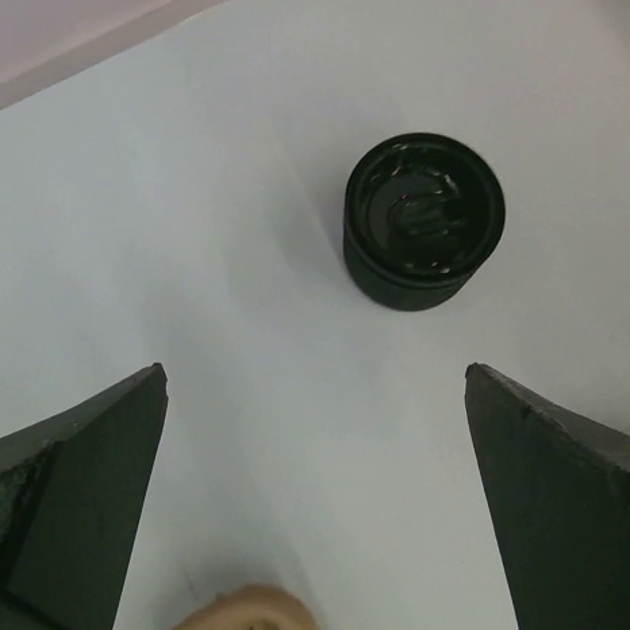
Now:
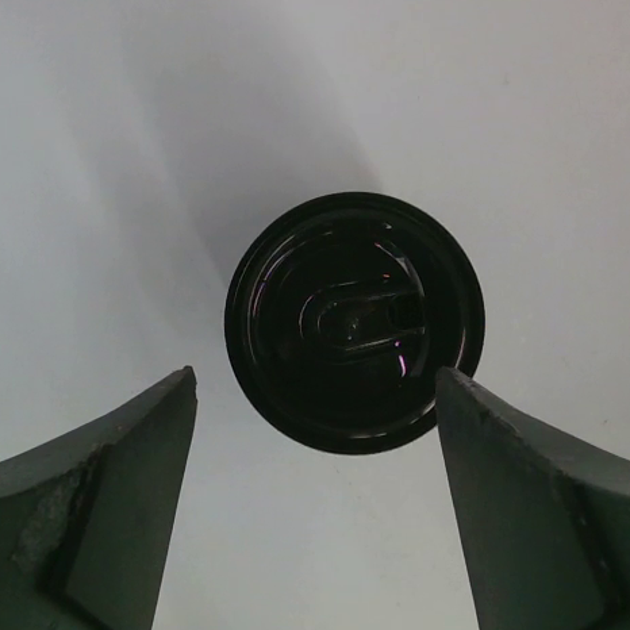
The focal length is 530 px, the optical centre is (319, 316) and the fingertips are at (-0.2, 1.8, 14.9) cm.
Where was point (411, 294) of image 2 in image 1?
[456, 199]
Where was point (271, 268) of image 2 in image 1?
[371, 178]
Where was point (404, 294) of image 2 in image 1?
[452, 199]
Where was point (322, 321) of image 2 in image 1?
[401, 212]
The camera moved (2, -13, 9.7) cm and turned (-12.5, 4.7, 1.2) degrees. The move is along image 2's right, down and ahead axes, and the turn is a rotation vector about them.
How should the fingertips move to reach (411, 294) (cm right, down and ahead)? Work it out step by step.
In image 1: (456, 199)
Lens distortion: small
Corrected for the turn = (456, 199) rotated by (12.5, -4.7, -1.2) degrees = (415, 70)
Shift in y = 70 - 294 = -224 px
Pixels from centre = 70 - 316 = -246 px
Depth = (focal length · move down - pixels from centre · move ahead) / shift = (530 · (-13) - (-246) · 9.7) / (-224) = (-6890 - (-2386.2)) / (-224) = -4503.8 / (-224) = 20.1 cm
Right of the camera = (x - centre x) · depth / focal length = (411 - 319) · 20.1 / 530 = 3.5 cm
Down from the camera = (y - centre y) · depth / focal length = (294 - 316) · 20.1 / 530 = -0.8 cm
From the fingertips = (right, down, depth) - fingertips = (3.5, -0.8, 20.1) - (-0.2, 1.8, 14.9) = (3.7, -2.6, 5.2) cm
Is that point where the fingertips would close? no
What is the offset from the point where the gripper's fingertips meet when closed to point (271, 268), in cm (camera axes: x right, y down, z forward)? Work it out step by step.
In image 1: (371, 178)
Lens distortion: small
Corrected for the turn = (371, 178) rotated by (12.5, -4.7, -1.2) degrees = (325, 45)
Shift in y = 45 - 268 = -223 px
Pixels from centre = 45 - 316 = -271 px
Depth = (focal length · move down - pixels from centre · move ahead) / shift = (530 · (-13) - (-271) · 9.7) / (-223) = (-6890 - (-2628.7)) / (-223) = -4261.3 / (-223) = 19.1 cm
Right of the camera = (x - centre x) · depth / focal length = (271 - 319) · 19.1 / 530 = -1.7 cm
Down from the camera = (y - centre y) · depth / focal length = (268 - 316) · 19.1 / 530 = -1.7 cm
From the fingertips = (right, down, depth) - fingertips = (-1.7, -1.7, 19.1) - (-0.2, 1.8, 14.9) = (-1.5, -3.5, 4.2) cm
Is that point where the fingertips would close? no
